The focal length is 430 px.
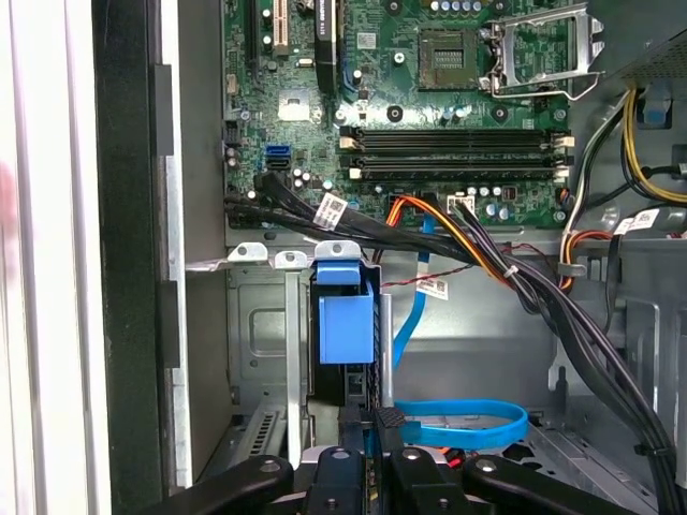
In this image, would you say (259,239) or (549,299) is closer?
(549,299)

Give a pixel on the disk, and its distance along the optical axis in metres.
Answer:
(347, 321), 0.165 metres

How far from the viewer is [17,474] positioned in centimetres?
32.6

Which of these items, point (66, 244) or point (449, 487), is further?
point (66, 244)

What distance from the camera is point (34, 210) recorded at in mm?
319

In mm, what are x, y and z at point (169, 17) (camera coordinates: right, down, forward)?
(-61, -87, 150)

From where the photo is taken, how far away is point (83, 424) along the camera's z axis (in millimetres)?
325

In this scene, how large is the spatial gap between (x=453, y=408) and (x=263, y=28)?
0.893 ft

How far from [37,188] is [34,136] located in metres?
0.04

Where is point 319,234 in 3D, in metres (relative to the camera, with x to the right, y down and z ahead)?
(-0.012, -0.016, 0.245)

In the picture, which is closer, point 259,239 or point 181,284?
point 181,284

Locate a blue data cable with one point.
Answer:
(463,437)

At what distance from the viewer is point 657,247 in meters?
0.22

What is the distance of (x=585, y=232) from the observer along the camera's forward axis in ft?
0.93

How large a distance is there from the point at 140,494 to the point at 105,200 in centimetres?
10.4

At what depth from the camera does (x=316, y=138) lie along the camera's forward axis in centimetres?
30.1

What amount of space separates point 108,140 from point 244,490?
120mm

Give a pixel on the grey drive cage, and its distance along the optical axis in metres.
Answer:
(257, 321), 0.320 metres

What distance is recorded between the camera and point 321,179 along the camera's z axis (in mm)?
301

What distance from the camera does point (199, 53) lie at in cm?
24.1
